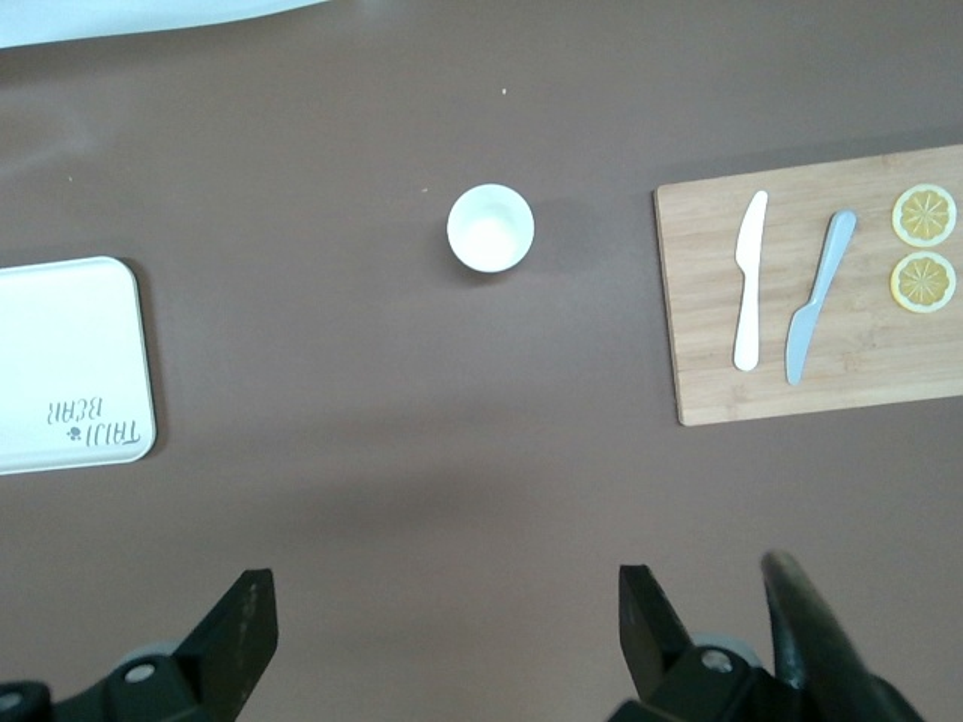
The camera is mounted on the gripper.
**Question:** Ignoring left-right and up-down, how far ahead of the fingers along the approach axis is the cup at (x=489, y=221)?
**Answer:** 41.4 cm.

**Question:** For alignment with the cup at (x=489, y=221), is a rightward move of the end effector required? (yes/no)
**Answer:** Yes.

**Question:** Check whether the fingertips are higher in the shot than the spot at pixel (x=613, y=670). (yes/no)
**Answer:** Yes.

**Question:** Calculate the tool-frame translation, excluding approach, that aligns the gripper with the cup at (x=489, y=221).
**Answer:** 1.9 cm to the right / 14.8 cm up.

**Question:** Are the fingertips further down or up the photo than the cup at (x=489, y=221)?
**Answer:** Down.

